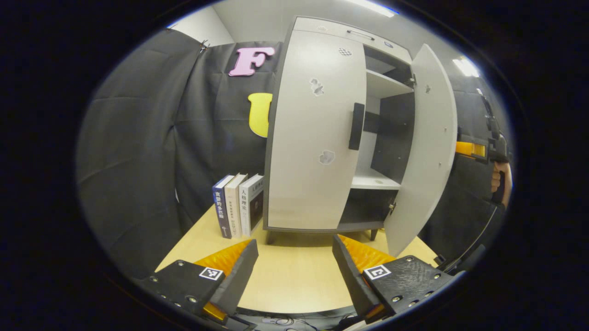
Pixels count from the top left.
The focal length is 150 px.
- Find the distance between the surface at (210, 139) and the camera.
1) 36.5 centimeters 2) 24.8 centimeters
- 1) 36.5 centimeters
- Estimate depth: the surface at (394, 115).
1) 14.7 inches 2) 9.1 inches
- 2) 9.1 inches
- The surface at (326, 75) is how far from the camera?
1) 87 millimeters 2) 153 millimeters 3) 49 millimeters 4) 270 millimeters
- 2) 153 millimeters
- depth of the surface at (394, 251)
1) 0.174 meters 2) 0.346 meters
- 1) 0.174 meters
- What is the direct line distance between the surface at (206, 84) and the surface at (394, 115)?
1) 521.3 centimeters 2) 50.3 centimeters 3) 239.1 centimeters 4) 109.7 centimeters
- 2) 50.3 centimeters
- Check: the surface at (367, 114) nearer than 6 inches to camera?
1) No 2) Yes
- 1) No
